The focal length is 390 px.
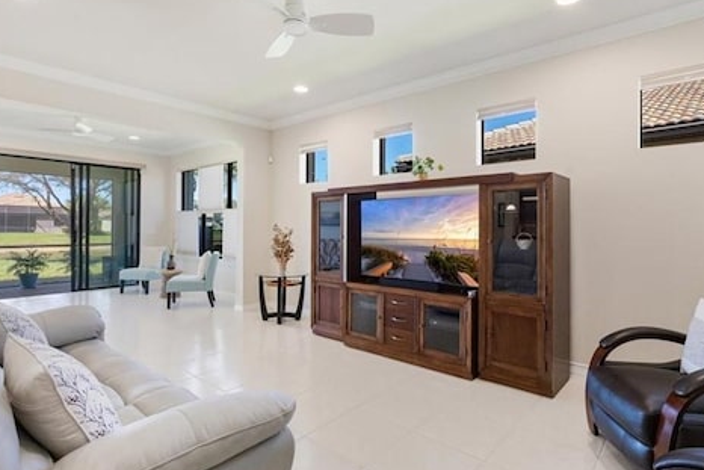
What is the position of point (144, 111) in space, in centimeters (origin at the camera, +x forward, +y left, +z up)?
(464, 242, 145)

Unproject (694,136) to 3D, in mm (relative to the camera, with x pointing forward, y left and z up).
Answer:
(2725, -2461, 707)

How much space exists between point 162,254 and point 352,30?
6.07 meters

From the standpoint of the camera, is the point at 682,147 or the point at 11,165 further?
the point at 11,165

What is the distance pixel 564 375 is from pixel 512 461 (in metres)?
1.28

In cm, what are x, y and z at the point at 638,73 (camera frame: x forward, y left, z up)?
(288, -217, 123)

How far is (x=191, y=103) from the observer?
503 centimetres

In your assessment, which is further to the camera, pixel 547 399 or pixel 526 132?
pixel 526 132

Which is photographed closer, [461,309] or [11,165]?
[461,309]

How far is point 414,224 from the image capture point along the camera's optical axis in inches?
149

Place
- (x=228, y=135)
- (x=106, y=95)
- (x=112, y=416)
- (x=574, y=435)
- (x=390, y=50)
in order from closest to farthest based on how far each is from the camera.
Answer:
(x=112, y=416) → (x=574, y=435) → (x=390, y=50) → (x=106, y=95) → (x=228, y=135)

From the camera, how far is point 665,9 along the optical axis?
2.71 m

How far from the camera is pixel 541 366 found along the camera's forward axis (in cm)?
283

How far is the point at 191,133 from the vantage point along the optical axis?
5.18 meters

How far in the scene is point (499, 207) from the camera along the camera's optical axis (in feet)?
10.3

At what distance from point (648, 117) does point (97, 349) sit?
4135 millimetres

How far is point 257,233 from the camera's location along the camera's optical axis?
5.84 m

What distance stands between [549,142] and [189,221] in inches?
261

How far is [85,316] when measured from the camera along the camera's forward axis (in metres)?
2.57

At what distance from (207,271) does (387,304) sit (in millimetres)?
3444

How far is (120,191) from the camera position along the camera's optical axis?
778 centimetres

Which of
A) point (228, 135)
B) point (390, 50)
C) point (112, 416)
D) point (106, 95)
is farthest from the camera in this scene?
point (228, 135)

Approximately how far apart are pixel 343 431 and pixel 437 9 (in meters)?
2.92
